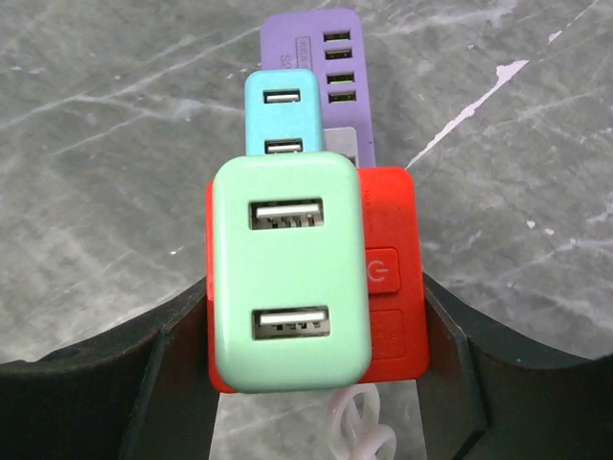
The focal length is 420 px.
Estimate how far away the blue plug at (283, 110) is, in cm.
14.0
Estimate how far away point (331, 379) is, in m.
0.093
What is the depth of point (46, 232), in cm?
22.9
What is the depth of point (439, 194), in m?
0.230
